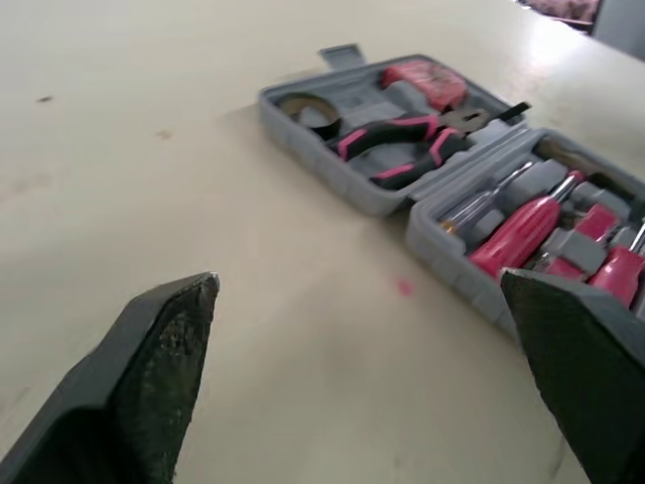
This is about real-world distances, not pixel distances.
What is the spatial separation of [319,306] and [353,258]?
3.2cm

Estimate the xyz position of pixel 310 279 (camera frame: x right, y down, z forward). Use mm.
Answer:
(-7, 16, 177)

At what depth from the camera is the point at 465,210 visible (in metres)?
0.222

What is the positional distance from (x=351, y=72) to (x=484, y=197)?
0.136 meters

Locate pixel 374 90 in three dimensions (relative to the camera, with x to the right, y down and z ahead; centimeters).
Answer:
(3.6, -11.6, 29.8)

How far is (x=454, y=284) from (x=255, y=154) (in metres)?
0.126

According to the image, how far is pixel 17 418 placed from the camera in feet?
0.391

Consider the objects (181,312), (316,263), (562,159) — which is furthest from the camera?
(562,159)

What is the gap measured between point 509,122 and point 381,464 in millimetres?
271

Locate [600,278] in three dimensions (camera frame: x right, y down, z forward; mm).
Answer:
(140, 18, 203)

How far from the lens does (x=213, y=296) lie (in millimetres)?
100

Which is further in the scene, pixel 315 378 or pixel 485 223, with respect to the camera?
pixel 485 223

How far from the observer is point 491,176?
0.249 meters

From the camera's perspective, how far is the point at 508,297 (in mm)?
100

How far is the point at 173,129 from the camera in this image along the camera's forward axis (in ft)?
0.725

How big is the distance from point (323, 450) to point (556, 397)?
0.270 feet

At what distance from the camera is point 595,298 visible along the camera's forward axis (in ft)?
0.240

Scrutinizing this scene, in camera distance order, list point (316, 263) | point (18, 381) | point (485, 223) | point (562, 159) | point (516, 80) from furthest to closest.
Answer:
point (516, 80), point (562, 159), point (485, 223), point (316, 263), point (18, 381)

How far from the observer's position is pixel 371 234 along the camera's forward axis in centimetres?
20.3

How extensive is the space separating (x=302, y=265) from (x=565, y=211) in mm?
178

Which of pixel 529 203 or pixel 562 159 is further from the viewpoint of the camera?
pixel 562 159

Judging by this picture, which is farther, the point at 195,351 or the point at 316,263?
the point at 316,263

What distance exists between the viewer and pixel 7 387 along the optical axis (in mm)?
123
